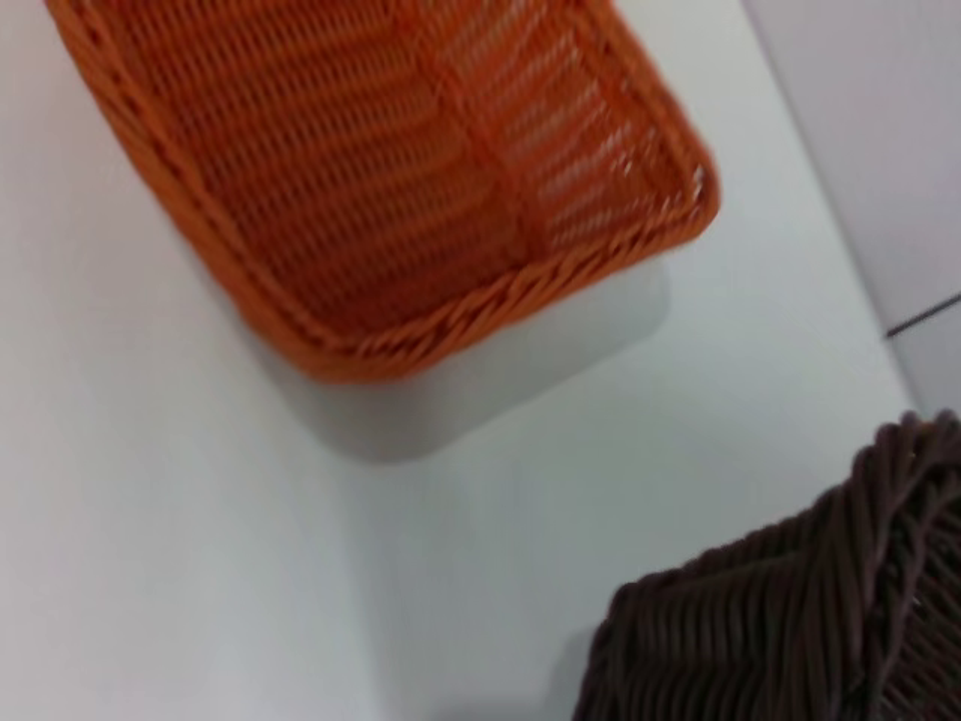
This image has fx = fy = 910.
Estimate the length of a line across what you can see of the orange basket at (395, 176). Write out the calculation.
Real span ~ 21.8 cm
Edge pixels: (153, 190), (718, 190)
Span in the image = 718 - 153 = 565 px
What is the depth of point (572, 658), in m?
0.365
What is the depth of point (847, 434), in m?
0.464
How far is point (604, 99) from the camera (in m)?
0.403
